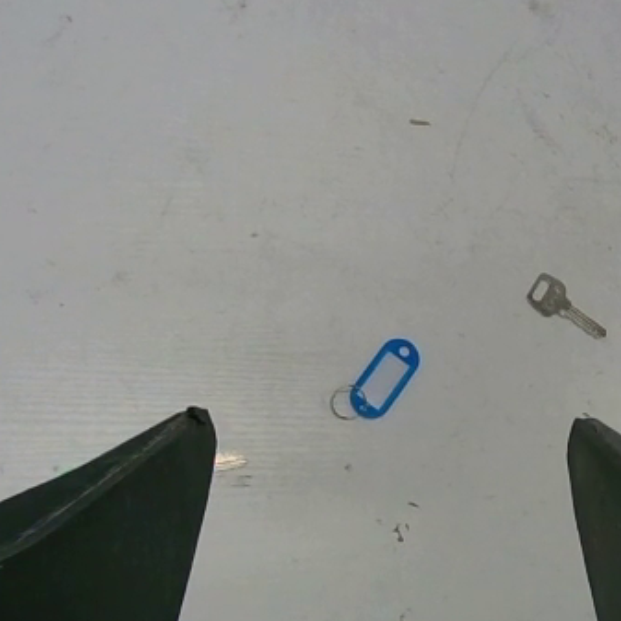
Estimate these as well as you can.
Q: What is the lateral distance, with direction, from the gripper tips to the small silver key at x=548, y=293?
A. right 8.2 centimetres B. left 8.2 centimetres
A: A
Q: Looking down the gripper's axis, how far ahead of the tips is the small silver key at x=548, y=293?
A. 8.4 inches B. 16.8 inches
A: A
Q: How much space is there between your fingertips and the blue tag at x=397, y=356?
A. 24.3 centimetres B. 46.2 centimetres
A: A
